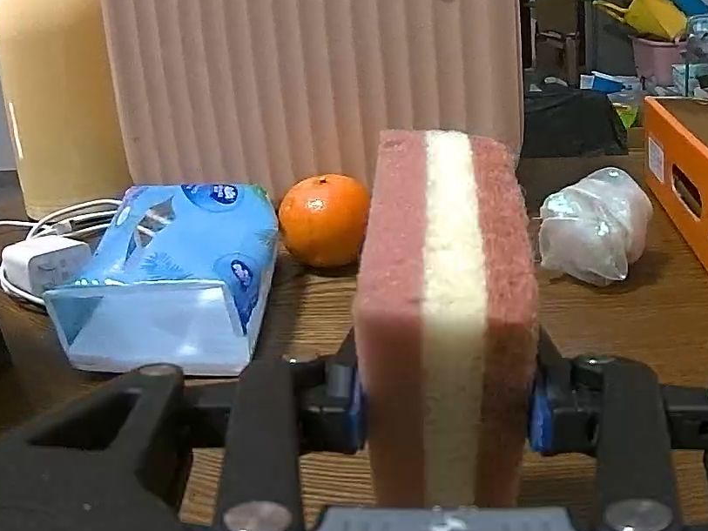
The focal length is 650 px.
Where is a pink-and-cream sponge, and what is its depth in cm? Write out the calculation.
Location: (444, 311)
Opposite edges: (354, 319), (537, 319)
Apparent span = 537 − 354 = 183 px
Real span ≈ 3.0 cm
Depth = focal length × real span / apparent span = 650 × 3.0 / 183 = 10.7 cm
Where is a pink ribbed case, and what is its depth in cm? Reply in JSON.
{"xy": [314, 32], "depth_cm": 42.1}
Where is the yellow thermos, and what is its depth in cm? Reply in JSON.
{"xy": [48, 58], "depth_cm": 45.0}
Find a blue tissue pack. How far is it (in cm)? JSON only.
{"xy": [165, 275], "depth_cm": 28.1}
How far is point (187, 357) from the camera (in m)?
0.290
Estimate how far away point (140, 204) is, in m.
0.348
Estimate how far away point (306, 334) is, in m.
0.333
